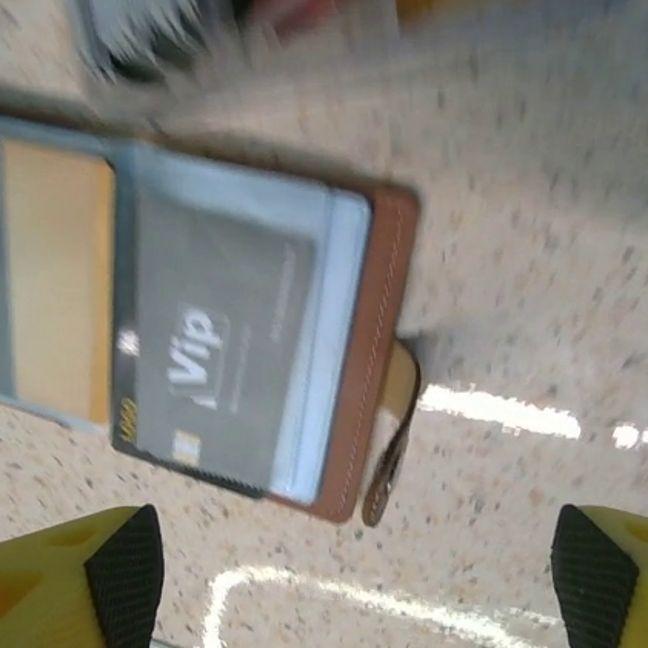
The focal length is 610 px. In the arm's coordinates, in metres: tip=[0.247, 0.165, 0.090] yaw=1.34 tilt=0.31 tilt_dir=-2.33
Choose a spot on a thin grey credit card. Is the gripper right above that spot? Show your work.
Thin grey credit card: pixel (225, 282)
Going straight down, the gripper lands at: (434, 352)
Error right in the image: about -0.057 m
Error up in the image: about 0.019 m
Image right, in the arm's axes = (cos(yaw), sin(yaw)) = (cos(1.34), sin(1.34)) = (0.229, 0.973)
Image up, in the arm's axes = (-sin(yaw), cos(yaw)) = (-0.973, 0.229)
Move = error right * image right + error up * image up = -0.057 * (0.229, 0.973) + 0.019 * (-0.973, 0.229) = (-0.032, -0.051) m
Goal = tip + move = (0.247, 0.165) + (-0.032, -0.051) = (0.215, 0.114) m
Length of the move = sqrt((-0.032)^2 + (-0.051)^2) = 0.060 m
Lined up (within 0.02 m)? 0.060 >= 0.02, so no
